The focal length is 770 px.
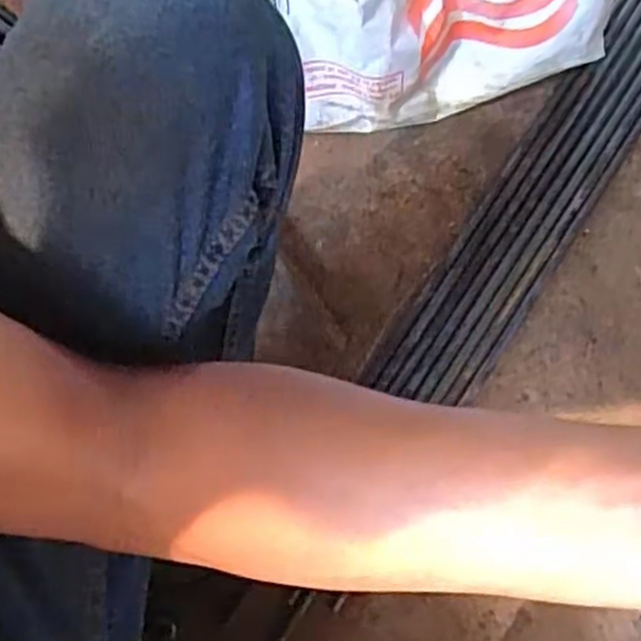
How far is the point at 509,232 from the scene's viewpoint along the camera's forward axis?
76.3 cm

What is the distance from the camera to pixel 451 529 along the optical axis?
0.851 feet

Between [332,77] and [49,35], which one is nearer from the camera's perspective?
[49,35]

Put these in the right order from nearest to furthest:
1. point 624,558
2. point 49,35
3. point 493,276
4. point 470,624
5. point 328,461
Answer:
point 624,558 < point 328,461 < point 49,35 < point 470,624 < point 493,276

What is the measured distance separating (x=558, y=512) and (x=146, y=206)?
0.199m

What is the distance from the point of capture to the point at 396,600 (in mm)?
660

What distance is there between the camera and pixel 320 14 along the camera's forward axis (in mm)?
713

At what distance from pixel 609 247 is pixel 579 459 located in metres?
0.568

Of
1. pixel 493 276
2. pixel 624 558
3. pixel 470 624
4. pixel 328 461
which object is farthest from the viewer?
pixel 493 276

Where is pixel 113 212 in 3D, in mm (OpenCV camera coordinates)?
(-83, -44, 320)

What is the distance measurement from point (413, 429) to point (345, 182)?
57.8 cm

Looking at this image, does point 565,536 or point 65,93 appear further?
point 65,93

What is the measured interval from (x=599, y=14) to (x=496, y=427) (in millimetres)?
648

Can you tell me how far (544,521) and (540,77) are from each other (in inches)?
26.49

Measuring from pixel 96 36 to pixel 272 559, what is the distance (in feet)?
0.702

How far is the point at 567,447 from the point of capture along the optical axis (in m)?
0.253

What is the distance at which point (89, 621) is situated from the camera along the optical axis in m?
0.369

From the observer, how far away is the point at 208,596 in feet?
2.173

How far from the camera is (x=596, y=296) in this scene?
74.8cm

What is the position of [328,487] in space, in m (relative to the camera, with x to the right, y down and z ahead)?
(0.003, 0.060, 0.279)

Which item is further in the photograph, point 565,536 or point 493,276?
point 493,276

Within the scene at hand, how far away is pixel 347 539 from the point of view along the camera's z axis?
274 mm

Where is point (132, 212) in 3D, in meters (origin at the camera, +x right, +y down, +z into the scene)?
(-0.076, -0.044, 0.321)
